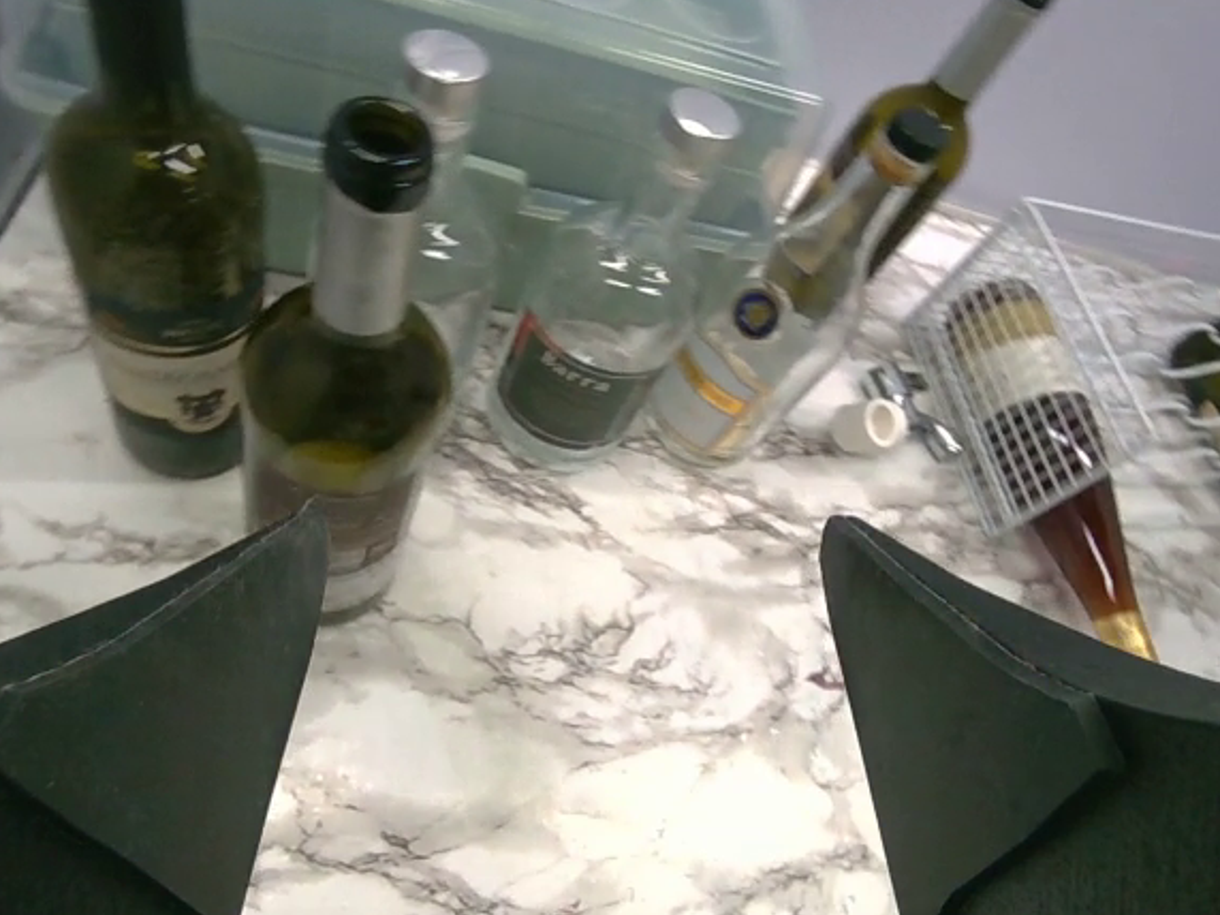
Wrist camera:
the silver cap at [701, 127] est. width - 3.0 centimeters.
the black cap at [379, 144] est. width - 2.7 centimeters.
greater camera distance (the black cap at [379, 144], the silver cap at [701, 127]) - The silver cap.
